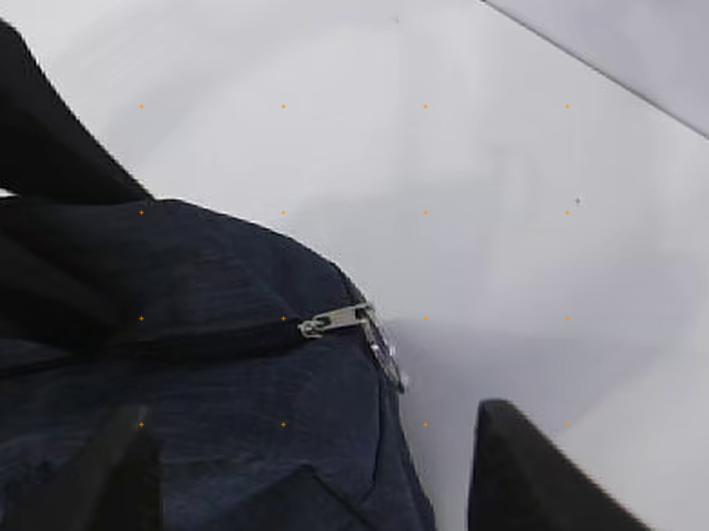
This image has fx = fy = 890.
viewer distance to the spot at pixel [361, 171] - 45 centimetres
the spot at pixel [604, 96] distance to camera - 43 centimetres
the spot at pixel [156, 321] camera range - 23 centimetres
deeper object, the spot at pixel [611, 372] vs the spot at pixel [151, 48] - the spot at pixel [151, 48]
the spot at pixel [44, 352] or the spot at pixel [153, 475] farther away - the spot at pixel [44, 352]
